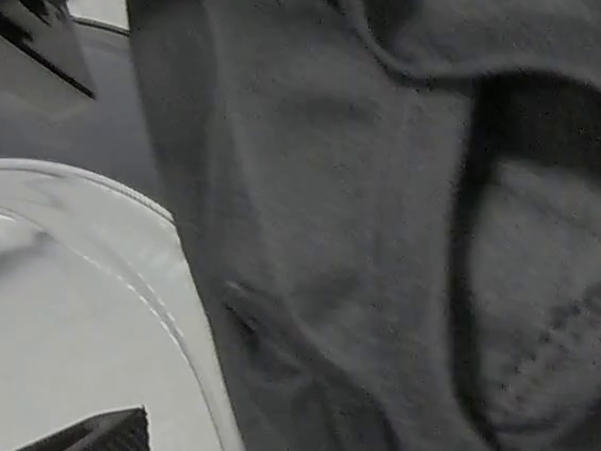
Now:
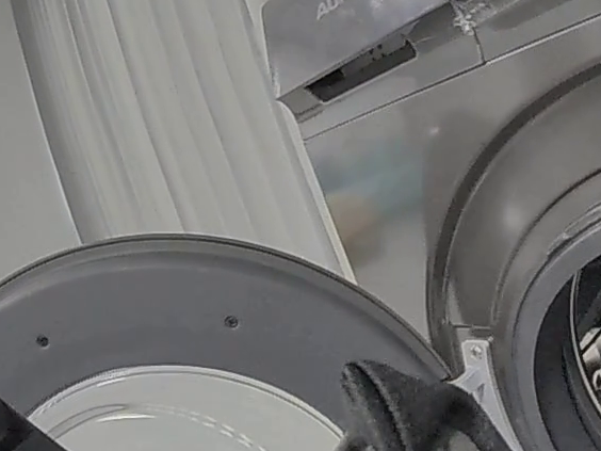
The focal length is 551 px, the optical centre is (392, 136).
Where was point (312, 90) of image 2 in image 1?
out of view
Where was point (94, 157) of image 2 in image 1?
hidden
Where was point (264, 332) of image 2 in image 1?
[100, 113]
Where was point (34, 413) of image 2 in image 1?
out of view
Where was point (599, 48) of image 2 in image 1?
out of view
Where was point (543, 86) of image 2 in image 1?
out of view
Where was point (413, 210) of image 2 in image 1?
out of view
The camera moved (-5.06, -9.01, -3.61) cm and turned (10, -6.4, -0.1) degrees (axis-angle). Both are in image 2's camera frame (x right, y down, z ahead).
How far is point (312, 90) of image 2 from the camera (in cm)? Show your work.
Same point in image 1: out of view, so can't triangulate
Depth ≈ 43.8 cm
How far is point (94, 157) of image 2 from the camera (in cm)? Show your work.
Same point in image 1: hidden, so can't triangulate
Depth ≈ 260.2 cm
